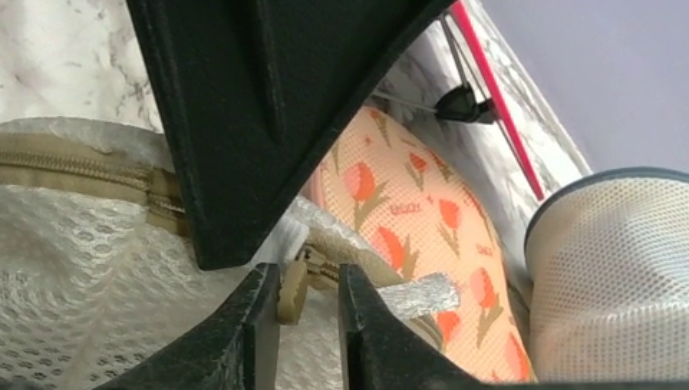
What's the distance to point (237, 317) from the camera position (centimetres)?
I'd say 10.4 centimetres.

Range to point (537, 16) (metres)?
It's roughly 0.813 metres from the lens.

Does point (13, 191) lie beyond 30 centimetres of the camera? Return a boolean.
false

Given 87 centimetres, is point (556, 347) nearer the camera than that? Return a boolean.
true

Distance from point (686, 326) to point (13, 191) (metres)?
I get 0.353 metres.

